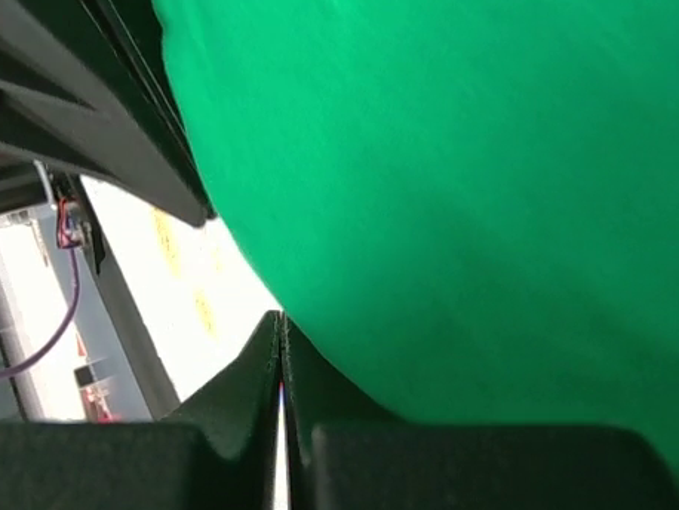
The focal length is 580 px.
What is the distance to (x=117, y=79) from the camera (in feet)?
0.435

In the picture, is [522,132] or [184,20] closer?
[522,132]

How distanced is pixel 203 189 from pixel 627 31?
0.107m

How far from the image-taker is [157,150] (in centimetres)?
14.0

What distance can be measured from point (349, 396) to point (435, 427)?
0.057m

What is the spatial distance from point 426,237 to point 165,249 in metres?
0.173

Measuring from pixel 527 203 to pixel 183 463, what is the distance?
0.066 meters

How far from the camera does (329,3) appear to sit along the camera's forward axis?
104 mm

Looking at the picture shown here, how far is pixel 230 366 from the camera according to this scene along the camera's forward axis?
103mm

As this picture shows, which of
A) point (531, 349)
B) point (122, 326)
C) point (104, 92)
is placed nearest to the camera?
point (531, 349)

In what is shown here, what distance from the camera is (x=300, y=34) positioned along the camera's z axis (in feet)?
0.376

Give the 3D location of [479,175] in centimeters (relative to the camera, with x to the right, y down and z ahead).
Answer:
(2.1, -1.2, 9.2)

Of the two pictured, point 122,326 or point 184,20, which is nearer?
point 184,20

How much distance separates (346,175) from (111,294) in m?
0.355

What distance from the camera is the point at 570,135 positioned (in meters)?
0.077

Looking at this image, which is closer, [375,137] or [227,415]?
[227,415]

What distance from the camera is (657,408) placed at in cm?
7.8

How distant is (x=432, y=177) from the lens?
10.0cm

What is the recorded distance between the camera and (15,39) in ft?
0.444

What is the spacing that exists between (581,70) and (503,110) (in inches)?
0.51

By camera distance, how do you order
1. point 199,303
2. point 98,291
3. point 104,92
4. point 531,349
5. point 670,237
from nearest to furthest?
point 670,237 → point 531,349 → point 104,92 → point 199,303 → point 98,291

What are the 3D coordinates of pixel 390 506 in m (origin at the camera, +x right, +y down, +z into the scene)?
(0.003, 0.013, 0.032)

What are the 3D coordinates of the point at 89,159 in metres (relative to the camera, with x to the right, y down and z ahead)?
(-0.070, -0.027, 0.156)
